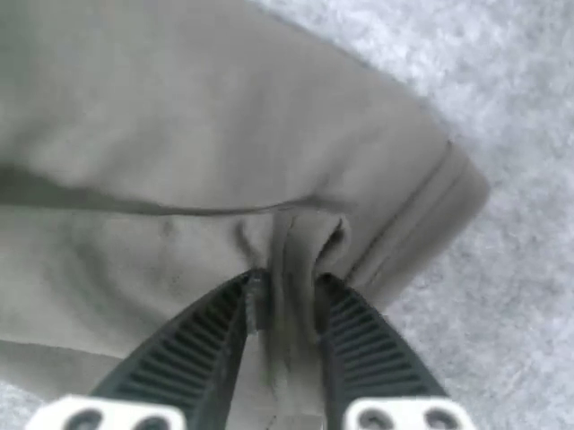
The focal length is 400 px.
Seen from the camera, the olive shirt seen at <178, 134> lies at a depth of 0.126 m.
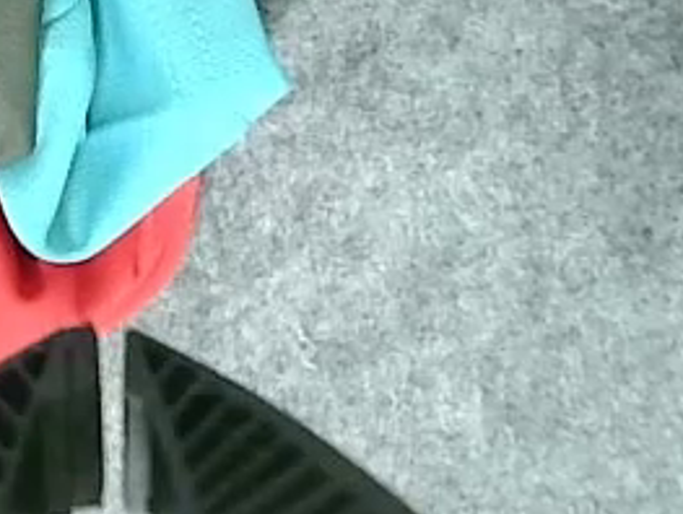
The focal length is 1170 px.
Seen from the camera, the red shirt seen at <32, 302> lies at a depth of 0.208 m.
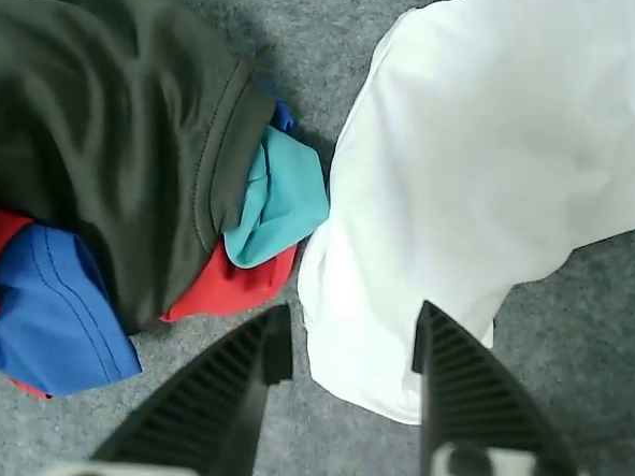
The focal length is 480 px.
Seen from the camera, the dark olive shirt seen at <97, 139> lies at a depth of 0.196 m.
